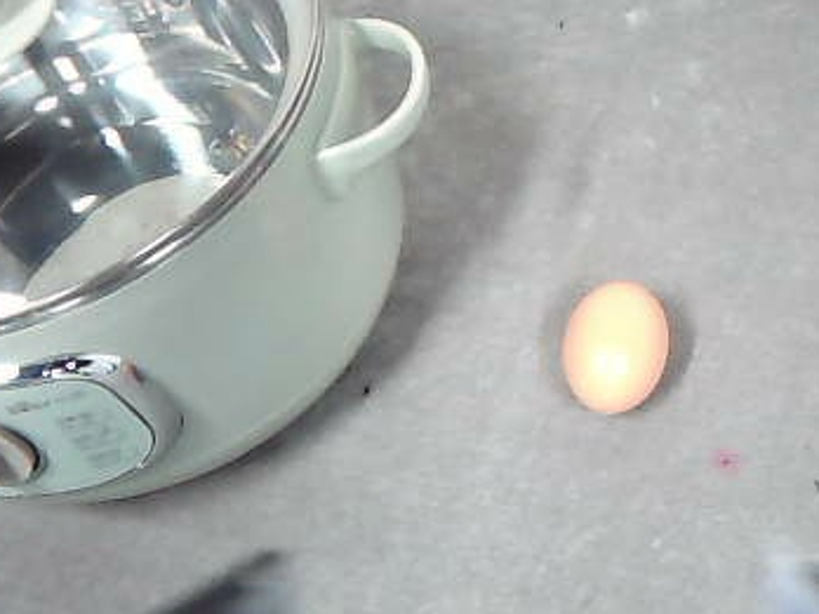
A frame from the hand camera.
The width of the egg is four centimetres.
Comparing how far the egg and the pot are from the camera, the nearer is the egg.
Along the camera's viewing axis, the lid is forty-six centimetres out.
